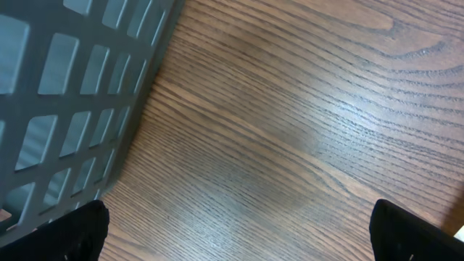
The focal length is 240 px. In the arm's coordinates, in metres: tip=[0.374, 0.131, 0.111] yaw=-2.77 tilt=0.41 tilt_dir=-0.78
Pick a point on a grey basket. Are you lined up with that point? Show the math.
Grey basket: pixel (83, 46)
Where the gripper would land: (255, 157)
Gap right in the picture ≈ -0.083 m
Gap up in the picture ≈ 0.074 m
Picture right, in the arm's axes = (cos(yaw), sin(yaw)) = (cos(-2.77), sin(-2.77)) = (-0.932, -0.363)
Picture up, in the arm's axes = (-sin(yaw), cos(yaw)) = (0.363, -0.932)
Move = gap right * picture right + gap up * picture up = -0.083 * (-0.932, -0.363) + 0.074 * (0.363, -0.932) = (0.104, -0.039) m
Target = tip + move = (0.374, 0.131) + (0.104, -0.039) = (0.478, 0.092) m
Distance to move = sqrt(0.104^2 + (-0.039)^2) = 0.111 m
Lined up (within 0.02 m)? 0.111 >= 0.02, so no
